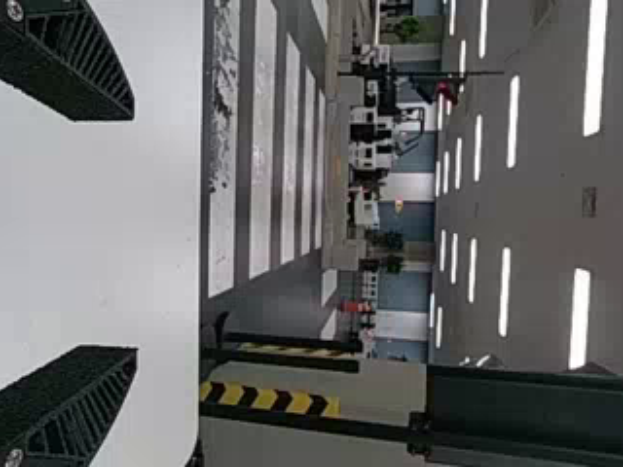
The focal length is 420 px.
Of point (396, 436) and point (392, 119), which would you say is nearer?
point (396, 436)

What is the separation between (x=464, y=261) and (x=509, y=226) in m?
3.189

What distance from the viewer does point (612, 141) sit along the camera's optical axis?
3.371m

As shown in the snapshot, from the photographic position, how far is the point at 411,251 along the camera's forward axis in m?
12.869

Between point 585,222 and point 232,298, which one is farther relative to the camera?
point 585,222

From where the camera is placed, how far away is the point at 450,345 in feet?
33.175

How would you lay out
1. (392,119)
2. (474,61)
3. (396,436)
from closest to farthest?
(396,436) → (474,61) → (392,119)

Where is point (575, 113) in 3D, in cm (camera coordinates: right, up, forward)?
(248.0, 113.0, 405.8)

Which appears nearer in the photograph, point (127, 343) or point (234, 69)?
point (127, 343)

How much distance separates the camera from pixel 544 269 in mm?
4659

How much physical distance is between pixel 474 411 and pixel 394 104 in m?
9.177

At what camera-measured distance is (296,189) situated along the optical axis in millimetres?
4598

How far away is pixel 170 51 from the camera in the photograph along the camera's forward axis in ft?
1.663

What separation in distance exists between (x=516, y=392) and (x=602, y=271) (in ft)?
8.575

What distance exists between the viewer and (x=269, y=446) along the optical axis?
2233 mm

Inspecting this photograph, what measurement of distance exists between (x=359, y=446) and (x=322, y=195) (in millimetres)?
4518

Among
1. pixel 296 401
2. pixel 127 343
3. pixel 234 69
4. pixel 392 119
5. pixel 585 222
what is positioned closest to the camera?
pixel 127 343

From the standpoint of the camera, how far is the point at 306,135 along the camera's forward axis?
198.00 inches

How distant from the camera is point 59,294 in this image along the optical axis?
0.345 meters

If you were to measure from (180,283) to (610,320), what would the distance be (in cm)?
370.0

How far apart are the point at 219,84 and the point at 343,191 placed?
509.0 cm

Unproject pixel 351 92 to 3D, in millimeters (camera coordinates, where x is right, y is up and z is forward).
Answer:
(609, 2177, 6527)

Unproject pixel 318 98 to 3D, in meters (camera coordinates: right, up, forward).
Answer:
(0.087, 1.805, 5.629)
